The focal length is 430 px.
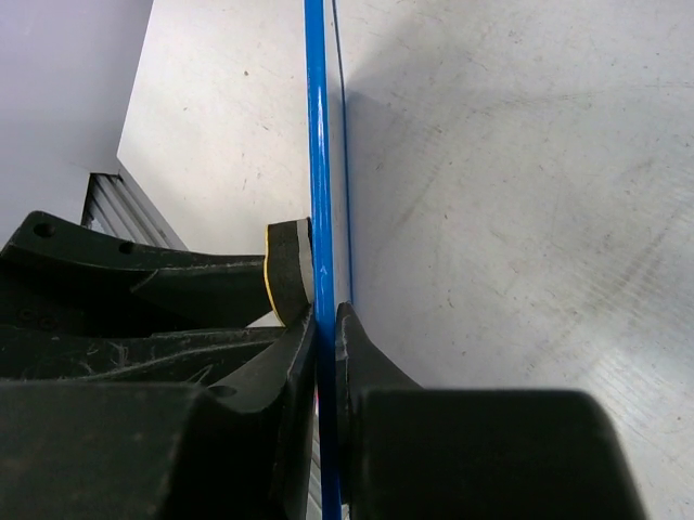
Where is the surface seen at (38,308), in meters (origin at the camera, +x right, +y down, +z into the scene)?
(-0.125, 0.017, 0.169)

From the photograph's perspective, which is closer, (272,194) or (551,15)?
(551,15)

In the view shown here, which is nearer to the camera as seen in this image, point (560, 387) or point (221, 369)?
point (221, 369)

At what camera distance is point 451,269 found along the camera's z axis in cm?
27.7

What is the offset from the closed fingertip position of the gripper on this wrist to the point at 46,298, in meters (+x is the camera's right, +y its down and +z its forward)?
(-0.118, -0.003, 0.024)

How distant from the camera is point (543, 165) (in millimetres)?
239

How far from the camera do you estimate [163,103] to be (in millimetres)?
534

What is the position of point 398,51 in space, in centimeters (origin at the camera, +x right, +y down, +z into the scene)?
(3.6, -15.3, 30.1)

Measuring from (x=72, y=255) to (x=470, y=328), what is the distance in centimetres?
21.8

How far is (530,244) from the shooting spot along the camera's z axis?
0.24 metres

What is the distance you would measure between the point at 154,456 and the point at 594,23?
277 mm

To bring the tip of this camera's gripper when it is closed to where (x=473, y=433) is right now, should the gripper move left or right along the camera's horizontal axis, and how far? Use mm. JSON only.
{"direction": "right", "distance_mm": 16}

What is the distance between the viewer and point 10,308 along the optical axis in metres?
0.16

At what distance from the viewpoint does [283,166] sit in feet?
1.26

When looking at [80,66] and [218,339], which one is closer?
[218,339]

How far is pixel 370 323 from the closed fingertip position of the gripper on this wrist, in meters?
0.17

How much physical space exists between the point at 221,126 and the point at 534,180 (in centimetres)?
33.1

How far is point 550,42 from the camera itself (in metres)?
0.23

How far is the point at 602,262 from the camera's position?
22.0 cm

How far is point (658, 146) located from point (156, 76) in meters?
0.56

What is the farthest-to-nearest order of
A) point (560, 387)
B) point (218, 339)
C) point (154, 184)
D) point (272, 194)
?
point (154, 184), point (272, 194), point (560, 387), point (218, 339)

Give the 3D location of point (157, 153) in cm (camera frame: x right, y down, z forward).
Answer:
(-24.5, -14.6, 54.6)

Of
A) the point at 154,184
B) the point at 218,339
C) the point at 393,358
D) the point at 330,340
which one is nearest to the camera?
the point at 330,340

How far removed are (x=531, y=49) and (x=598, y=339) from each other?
0.17 meters

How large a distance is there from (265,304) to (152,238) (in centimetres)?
43.4

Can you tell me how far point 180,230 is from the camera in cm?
50.9

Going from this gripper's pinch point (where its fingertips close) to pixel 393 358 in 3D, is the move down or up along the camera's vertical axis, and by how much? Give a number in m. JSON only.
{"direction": "down", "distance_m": 0.050}
